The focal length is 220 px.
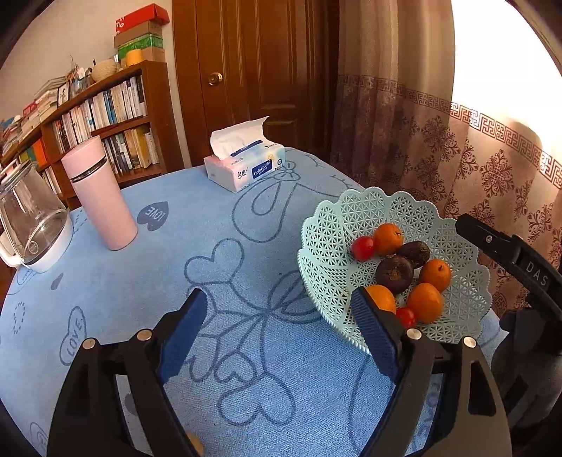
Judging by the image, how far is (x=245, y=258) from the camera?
0.25 meters

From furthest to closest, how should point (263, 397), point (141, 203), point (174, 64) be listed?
point (174, 64) → point (141, 203) → point (263, 397)

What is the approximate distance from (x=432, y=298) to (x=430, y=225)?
0.375 feet

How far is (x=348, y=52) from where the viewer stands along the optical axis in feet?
2.04

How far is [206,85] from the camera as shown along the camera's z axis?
0.87 m

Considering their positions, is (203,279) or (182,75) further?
(182,75)

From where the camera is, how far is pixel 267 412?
0.13m

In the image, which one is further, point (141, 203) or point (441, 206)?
point (441, 206)

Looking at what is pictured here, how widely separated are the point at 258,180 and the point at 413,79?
0.70m

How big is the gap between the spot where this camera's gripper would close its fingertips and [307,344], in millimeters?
83

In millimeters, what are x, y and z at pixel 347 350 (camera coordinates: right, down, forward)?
(61, 106, 167)

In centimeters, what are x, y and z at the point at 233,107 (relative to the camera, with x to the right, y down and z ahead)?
(-23.3, -63.9, 96.8)

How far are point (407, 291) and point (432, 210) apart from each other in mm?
114

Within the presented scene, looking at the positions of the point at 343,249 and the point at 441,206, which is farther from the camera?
the point at 441,206

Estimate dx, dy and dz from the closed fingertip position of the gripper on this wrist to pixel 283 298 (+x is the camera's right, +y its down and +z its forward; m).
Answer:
(0.005, 0.032, 0.081)

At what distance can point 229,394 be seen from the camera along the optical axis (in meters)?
0.14

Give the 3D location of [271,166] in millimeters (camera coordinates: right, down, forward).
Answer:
(-14, -122, 390)

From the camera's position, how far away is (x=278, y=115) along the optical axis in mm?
1025

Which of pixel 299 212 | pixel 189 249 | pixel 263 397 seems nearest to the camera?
pixel 263 397

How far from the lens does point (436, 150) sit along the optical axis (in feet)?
2.01

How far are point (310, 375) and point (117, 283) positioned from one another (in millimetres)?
250

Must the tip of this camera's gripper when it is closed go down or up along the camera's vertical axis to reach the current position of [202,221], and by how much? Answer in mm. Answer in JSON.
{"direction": "up", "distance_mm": 50}

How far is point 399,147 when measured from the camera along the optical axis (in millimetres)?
726

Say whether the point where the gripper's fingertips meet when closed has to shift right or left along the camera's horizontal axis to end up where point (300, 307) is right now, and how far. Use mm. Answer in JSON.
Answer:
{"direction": "right", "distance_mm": 21}

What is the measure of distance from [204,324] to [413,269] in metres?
0.23

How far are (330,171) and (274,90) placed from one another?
0.80m

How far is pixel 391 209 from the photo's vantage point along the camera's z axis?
10.11 inches
